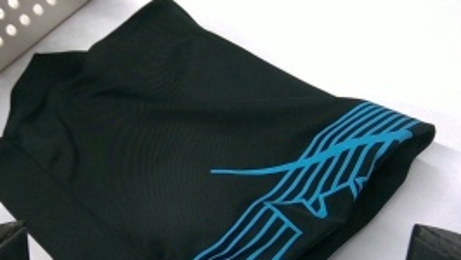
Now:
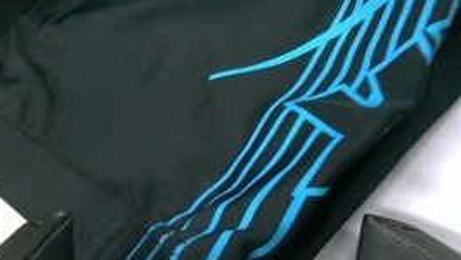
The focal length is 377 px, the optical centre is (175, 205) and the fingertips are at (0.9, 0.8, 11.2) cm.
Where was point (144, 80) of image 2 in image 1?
[158, 160]
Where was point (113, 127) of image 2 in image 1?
[130, 189]
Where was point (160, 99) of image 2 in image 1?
[172, 178]
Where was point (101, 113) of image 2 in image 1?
[121, 176]
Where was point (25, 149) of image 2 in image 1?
[51, 190]
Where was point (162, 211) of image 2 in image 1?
out of view
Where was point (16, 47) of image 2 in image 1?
[53, 108]
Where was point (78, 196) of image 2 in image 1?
[95, 237]
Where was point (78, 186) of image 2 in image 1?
[96, 229]
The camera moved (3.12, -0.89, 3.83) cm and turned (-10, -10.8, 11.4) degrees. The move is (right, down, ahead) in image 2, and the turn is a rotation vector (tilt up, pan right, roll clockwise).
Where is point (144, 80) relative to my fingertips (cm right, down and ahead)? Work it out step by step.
Same point in image 1: (158, 160)
Lens distortion: small
Corrected for the turn = (158, 160) rotated by (10, 10.8, -11.4) degrees = (214, 88)
Parallax in x = 214 − 144 = 70 px
Pixels from centre = 214 − 175 = 39 px
Depth = (focal length × move right − pixels from centre × move ahead) ÷ parallax = (377 × 3.12 − 39 × 3.83) ÷ 70 = (1176.24 − 149.37) ÷ 70 = 1026.87 ÷ 70 = 14.7 cm
Right of the camera = (x − centre x) × depth ÷ focal length = (144 − 175) × 14.7 ÷ 377 = -1.2 cm
Down from the camera = (y − centre y) × depth ÷ focal length = (80 − 205) × 14.7 ÷ 377 = -4.9 cm
Offset = (right, down, depth) − fingertips = (-1.2, -4.9, 14.7) − (0.9, 0.8, 11.2) = (-2.1, -5.7, 3.5) cm
Between the fingers? no
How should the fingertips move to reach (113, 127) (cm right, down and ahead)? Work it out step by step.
Same point in image 1: (130, 189)
Lens distortion: small
Corrected for the turn = (130, 189) rotated by (10, 10.8, -11.4) degrees = (192, 125)
Parallax in x = 192 − 113 = 79 px
Pixels from centre = 192 − 175 = 17 px
Depth = (focal length × move right − pixels from centre × move ahead) ÷ parallax = (377 × 3.12 − 17 × 3.83) ÷ 79 = (1176.24 − 65.11) ÷ 79 = 1111.13 ÷ 79 = 14.1 cm
Right of the camera = (x − centre x) × depth ÷ focal length = (113 − 175) × 14.1 ÷ 377 = -2.3 cm
Down from the camera = (y − centre y) × depth ÷ focal length = (127 − 205) × 14.1 ÷ 377 = -2.9 cm
Offset = (right, down, depth) − fingertips = (-2.3, -2.9, 14.1) − (0.9, 0.8, 11.2) = (-3.2, -3.7, 2.9) cm
Between the fingers? no
